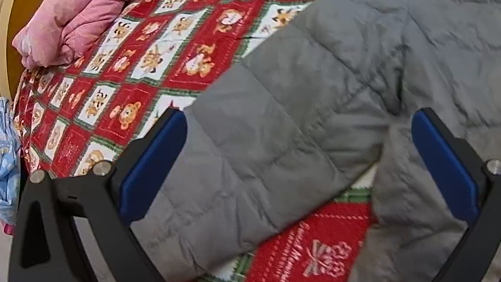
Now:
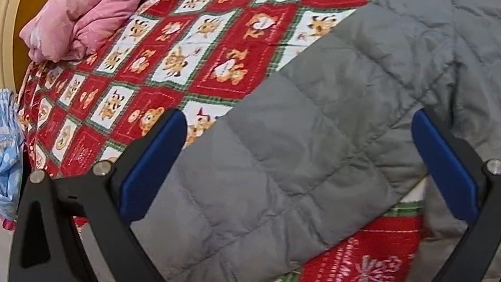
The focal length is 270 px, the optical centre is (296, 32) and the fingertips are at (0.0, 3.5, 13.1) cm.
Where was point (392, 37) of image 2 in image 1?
[344, 24]
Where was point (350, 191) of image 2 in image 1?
[296, 175]
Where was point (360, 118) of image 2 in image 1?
[308, 103]
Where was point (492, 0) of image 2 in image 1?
out of view
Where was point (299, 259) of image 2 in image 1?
[251, 240]
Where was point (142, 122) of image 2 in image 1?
[121, 117]
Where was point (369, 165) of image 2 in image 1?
[315, 149]
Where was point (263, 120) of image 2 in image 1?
[223, 108]
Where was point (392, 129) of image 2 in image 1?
[339, 114]
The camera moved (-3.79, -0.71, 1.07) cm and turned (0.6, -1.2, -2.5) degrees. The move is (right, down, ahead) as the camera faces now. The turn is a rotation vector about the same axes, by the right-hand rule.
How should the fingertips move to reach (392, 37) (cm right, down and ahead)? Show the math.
In image 1: (344, 24)
Lens distortion: too large to triangulate
Estimated depth ≈ 23.8 cm
Right of the camera ≈ 8.9 cm
Down from the camera ≈ 0.5 cm
Offset = (right, down, depth) - fingertips = (8.9, 0.5, 23.8) - (0.0, 3.5, 13.1) = (8.9, -3.0, 10.7) cm
Would closing now pinch that exact spot? no
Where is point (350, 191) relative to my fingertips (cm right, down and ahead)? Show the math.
In image 1: (296, 175)
Lens distortion: too large to triangulate
Estimated depth ≈ 16.2 cm
Right of the camera ≈ 3.7 cm
Down from the camera ≈ 11.1 cm
Offset = (right, down, depth) - fingertips = (3.7, 11.1, 16.2) - (0.0, 3.5, 13.1) = (3.7, 7.6, 3.1) cm
Would closing now pinch that exact spot? no
